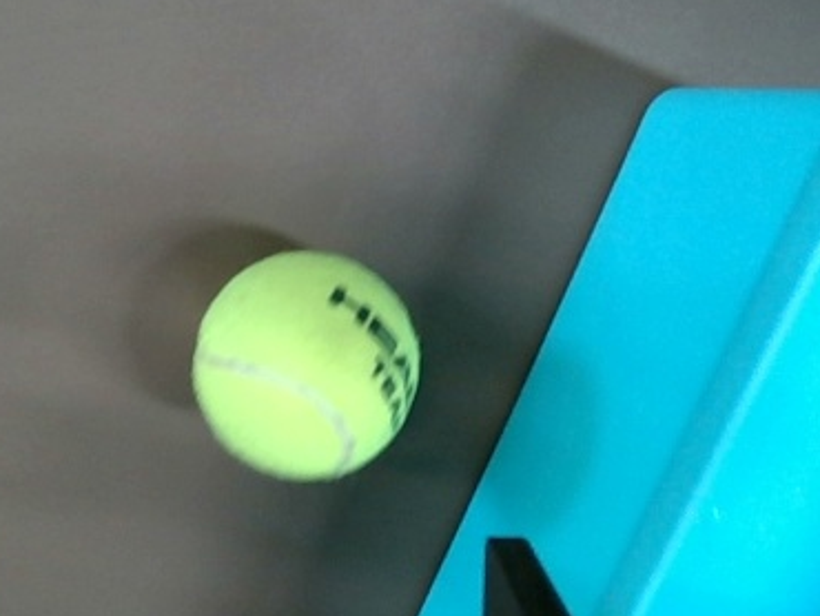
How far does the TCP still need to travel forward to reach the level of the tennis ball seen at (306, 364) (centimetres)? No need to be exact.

7 cm

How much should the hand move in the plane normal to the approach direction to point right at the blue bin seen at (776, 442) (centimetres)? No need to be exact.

22 cm to the right and 5 cm down

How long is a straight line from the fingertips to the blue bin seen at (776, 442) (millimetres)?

294 mm

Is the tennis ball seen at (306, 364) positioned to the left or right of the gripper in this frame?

Right

